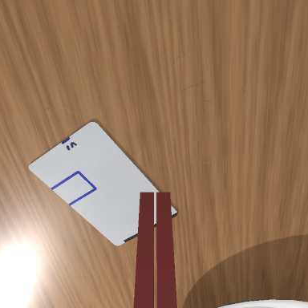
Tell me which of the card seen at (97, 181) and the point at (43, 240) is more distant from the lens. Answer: point at (43, 240)
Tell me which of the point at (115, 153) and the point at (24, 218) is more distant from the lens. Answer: point at (24, 218)
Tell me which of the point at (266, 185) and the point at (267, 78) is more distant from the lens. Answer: point at (266, 185)
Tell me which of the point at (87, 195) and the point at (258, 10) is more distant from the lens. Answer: point at (87, 195)
